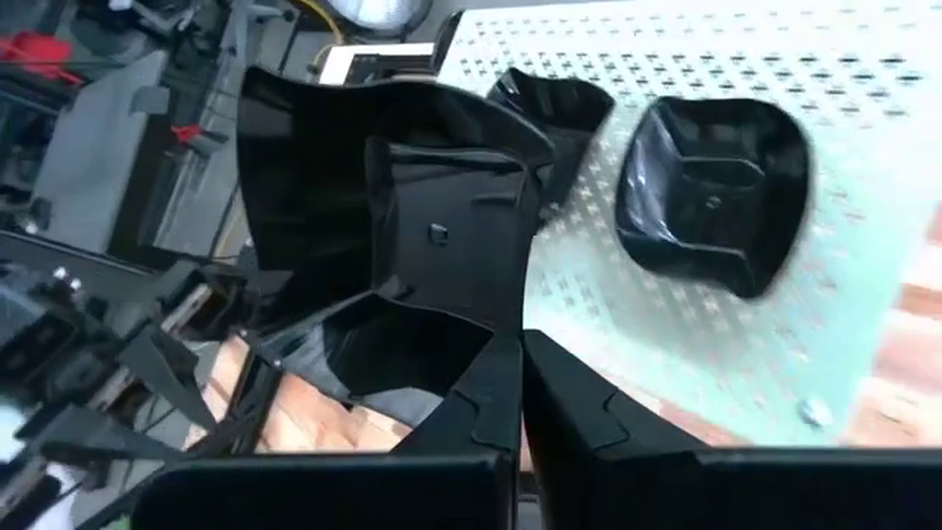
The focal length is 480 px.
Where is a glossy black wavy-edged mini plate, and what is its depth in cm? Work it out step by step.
Pixel: (714, 181)
Edges: (624, 162), (803, 214)
Size in the image = sqrt((803 - 624)**2 + (214 - 162)**2) = 186 px
True size ~ 8.3 cm
Distance from the camera = focal length * true size / size in the image = 480 * 8.3 / 186 = 21.4 cm
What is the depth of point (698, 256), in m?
0.224
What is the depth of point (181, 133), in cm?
315.3
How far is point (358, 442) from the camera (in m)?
0.539
